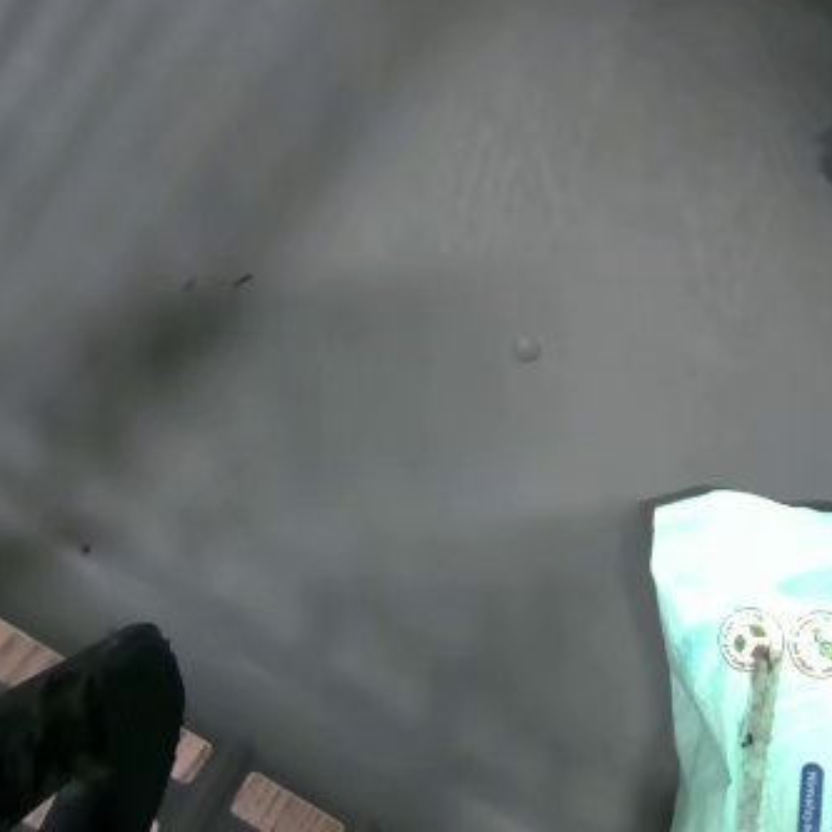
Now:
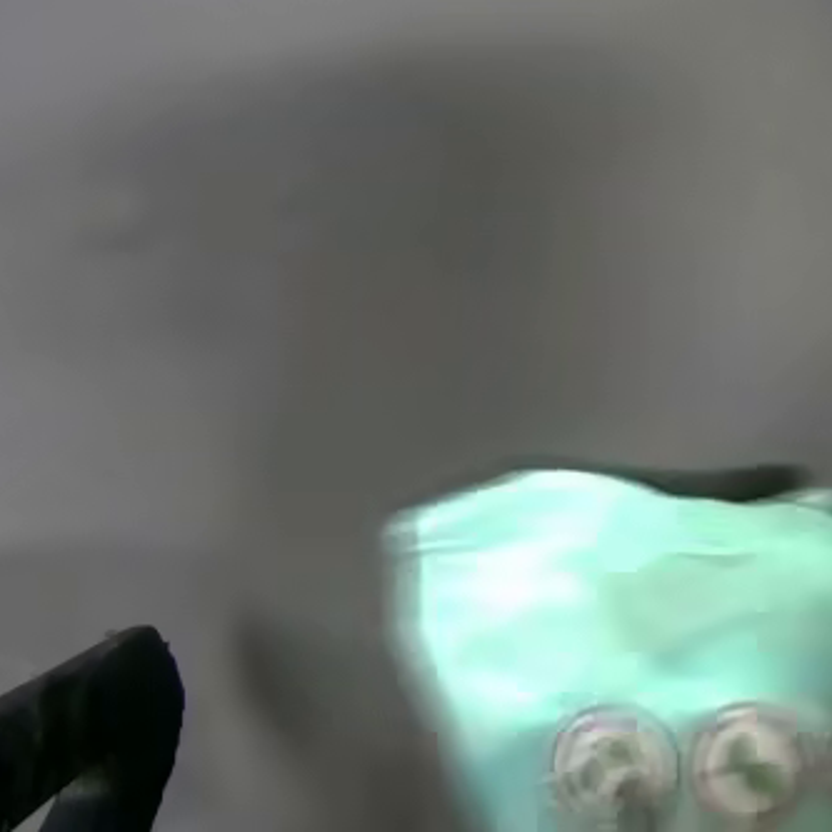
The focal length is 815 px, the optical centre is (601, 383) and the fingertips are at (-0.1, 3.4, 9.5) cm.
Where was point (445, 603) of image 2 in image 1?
[665, 553]
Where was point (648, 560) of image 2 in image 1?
[774, 539]
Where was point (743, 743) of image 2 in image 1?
[817, 631]
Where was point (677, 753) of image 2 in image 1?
[782, 634]
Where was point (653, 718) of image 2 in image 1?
[771, 615]
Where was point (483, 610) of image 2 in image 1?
[687, 558]
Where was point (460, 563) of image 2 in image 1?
[674, 534]
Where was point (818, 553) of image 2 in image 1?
out of view
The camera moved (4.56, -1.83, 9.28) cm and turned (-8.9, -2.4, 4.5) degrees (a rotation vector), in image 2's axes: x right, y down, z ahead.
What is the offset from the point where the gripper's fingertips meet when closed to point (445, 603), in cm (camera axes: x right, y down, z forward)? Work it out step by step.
In image 1: (665, 553)
Lens distortion: small
Without the rotation = (665, 553) rotated by (8.9, 2.4, -4.5) degrees = (706, 418)
Parallax in x = 706 − 445 = 261 px
Pixels from centre = 706 − 601 = 105 px
Depth = (focal length × move right − pixels from centre × move ahead) / parallax = (815 × 4.56 − 105 × 9.28) / 261 = (3716.4 − 974.4) / 261 = 2742 / 261 = 10.5 cm
Right of the camera = (x − centre x) × depth / focal length = (445 − 601) × 10.5 / 815 = -2.0 cm
Down from the camera = (y − centre y) × depth / focal length = (603 − 383) × 10.5 / 815 = 2.8 cm
From the fingertips = (right, down, depth) − fingertips = (-2.0, 2.8, 10.5) − (-0.1, 3.4, 9.5) = (-1.9, -0.6, 1.0) cm
Would the fingertips close on that exact spot? maybe
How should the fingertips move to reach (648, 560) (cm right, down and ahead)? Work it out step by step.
In image 1: (774, 539)
Lens distortion: small
Without the rotation = (774, 539) rotated by (8.9, 2.4, -4.5) degrees = (814, 396)
Parallax in x = 814 − 648 = 166 px
Pixels from centre = 814 − 601 = 213 px
Depth = (focal length × move right − pixels from centre × move ahead) / parallax = (815 × 4.56 − 213 × 9.28) / 166 = (3716.4 − 1976.64) / 166 = 1739.76 / 166 = 10.5 cm
Right of the camera = (x − centre x) × depth / focal length = (648 − 601) × 10.5 / 815 = 0.6 cm
Down from the camera = (y − centre y) × depth / focal length = (560 − 383) × 10.5 / 815 = 2.3 cm
From the fingertips = (right, down, depth) − fingertips = (0.6, 2.3, 10.5) − (-0.1, 3.4, 9.5) = (0.7, -1.1, 1.0) cm
Would the fingertips close on that exact spot? maybe
